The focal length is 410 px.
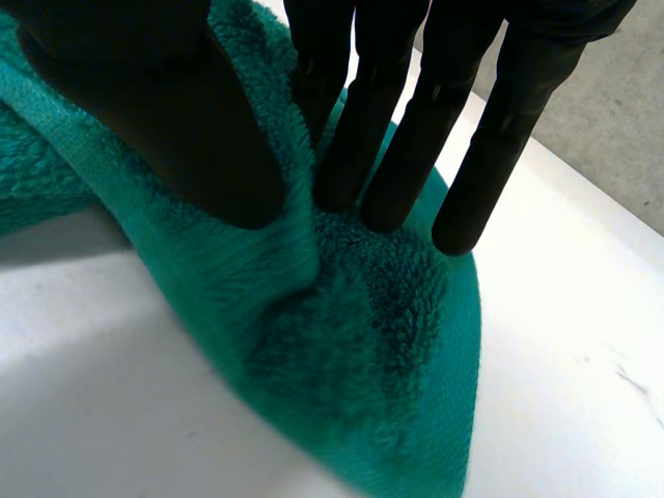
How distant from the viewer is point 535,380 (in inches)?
6.41

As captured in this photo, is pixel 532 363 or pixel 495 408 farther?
pixel 532 363

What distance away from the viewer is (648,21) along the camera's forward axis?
17.44 inches

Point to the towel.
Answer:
(363, 353)

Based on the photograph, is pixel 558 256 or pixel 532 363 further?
pixel 558 256

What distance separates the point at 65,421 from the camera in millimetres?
87

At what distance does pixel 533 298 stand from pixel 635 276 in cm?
16.8

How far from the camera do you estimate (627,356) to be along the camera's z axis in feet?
0.695

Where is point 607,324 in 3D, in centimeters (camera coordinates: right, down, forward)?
(15.7, 4.4, 22.8)

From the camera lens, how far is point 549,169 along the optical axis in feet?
1.457

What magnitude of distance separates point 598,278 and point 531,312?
0.109m

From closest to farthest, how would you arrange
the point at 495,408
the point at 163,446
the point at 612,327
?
1. the point at 163,446
2. the point at 495,408
3. the point at 612,327

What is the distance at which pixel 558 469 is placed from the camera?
0.443 ft

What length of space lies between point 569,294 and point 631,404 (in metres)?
0.067

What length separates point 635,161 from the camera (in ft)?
1.577

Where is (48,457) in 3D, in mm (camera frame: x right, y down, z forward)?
(-57, 43, 83)

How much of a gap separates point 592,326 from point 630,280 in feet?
0.384

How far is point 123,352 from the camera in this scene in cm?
10.1
